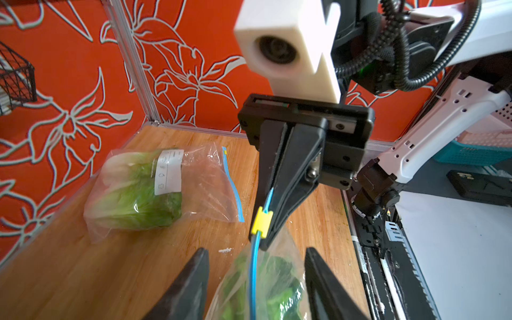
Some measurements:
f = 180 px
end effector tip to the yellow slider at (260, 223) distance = 0.7 inches
